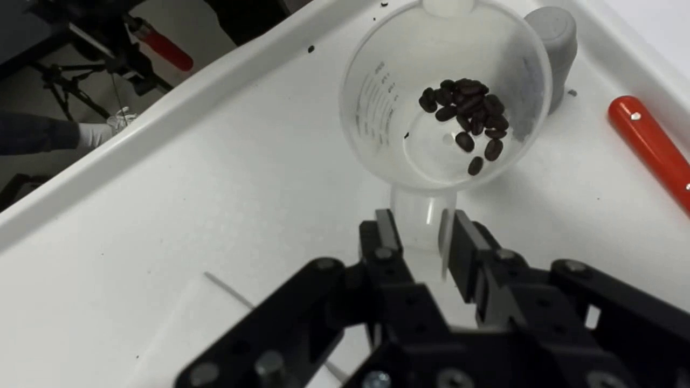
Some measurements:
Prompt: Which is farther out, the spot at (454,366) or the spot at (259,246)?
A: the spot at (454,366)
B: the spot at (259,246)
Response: B

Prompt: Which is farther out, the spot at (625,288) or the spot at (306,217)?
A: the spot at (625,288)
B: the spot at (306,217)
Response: B

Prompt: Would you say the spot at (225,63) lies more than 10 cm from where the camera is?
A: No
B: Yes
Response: B

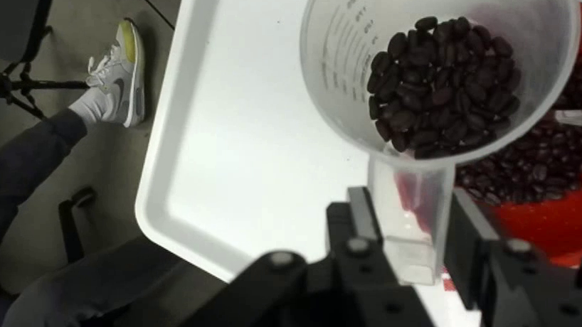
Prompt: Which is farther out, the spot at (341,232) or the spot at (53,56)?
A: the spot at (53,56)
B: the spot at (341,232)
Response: A

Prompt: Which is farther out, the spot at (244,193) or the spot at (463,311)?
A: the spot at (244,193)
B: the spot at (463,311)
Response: A

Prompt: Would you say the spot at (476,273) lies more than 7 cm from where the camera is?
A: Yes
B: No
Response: A

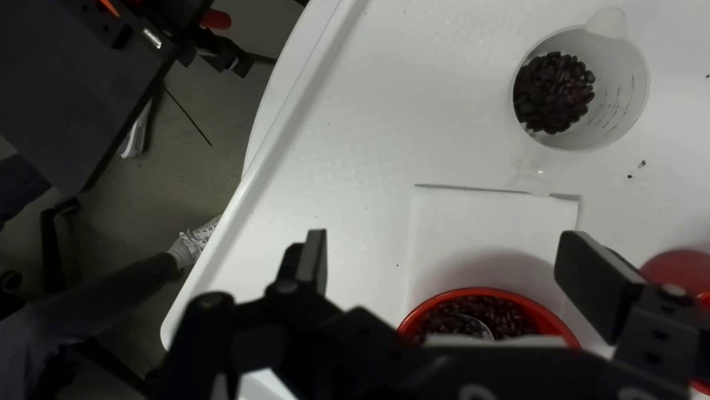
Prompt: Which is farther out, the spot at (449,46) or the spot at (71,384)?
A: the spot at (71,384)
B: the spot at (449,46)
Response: A

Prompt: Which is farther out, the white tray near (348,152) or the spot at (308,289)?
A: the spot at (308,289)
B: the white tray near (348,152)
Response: B

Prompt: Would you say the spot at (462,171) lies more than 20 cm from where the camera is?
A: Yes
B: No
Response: A

